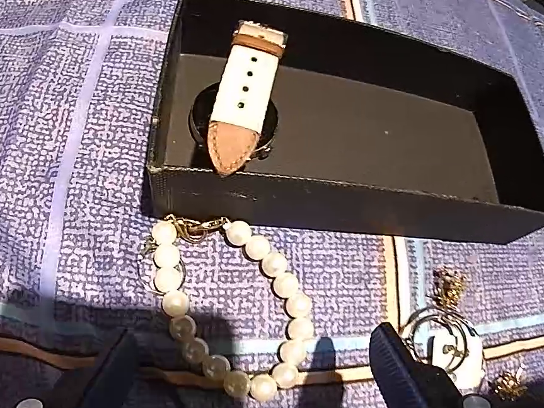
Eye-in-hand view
- In this image, would the black box seen at (400, 136) be right or left of the watch seen at (232, 133)? Answer in JSON.
- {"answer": "right"}
- Check this for me: is the watch seen at (232, 133) wider than 1.6 inches? Answer in JSON.
- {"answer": false}
- Judging by depth from the camera, is the watch seen at (232, 133) closer or farther than the black box seen at (400, 136)? Answer in JSON.
- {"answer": "closer"}
